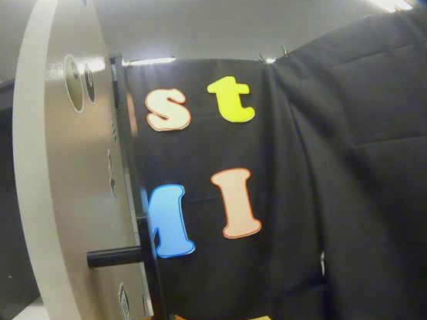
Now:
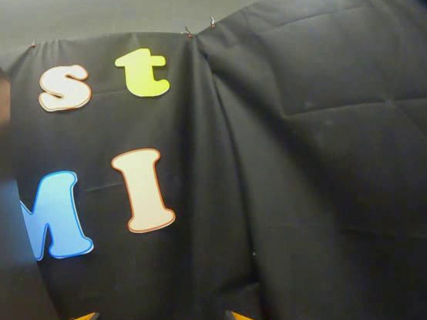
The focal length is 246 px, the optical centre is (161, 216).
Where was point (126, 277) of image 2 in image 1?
[217, 276]
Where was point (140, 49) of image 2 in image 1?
[227, 77]
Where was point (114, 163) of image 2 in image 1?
[213, 179]
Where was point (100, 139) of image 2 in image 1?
[200, 158]
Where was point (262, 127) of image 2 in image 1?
[333, 153]
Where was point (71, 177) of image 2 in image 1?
[179, 189]
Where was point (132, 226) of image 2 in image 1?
[227, 232]
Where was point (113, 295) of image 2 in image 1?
[203, 292]
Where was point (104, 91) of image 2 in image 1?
[201, 115]
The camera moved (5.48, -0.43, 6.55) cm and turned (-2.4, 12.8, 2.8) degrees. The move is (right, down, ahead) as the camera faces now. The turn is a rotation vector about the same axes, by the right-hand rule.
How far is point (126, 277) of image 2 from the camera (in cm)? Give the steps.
Match in image 1: (217, 276)
Lens distortion: too large to triangulate
Estimated depth ≈ 32.3 cm
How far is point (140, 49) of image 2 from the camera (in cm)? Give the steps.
Match in image 1: (227, 77)
Lens distortion: too large to triangulate
Estimated depth ≈ 30.8 cm
